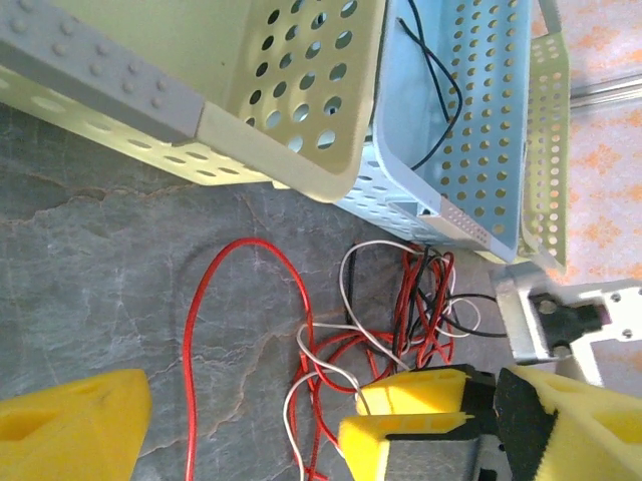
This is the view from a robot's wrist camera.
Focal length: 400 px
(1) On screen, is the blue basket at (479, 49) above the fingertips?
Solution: Yes.
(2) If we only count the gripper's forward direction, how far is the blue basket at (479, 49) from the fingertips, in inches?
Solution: Approx. 13.0in.
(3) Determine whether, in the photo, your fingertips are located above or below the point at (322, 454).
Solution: In the photo, the fingertips are above the point at (322, 454).
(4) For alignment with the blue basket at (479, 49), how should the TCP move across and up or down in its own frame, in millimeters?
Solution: Move the gripper 143mm right and 74mm up.
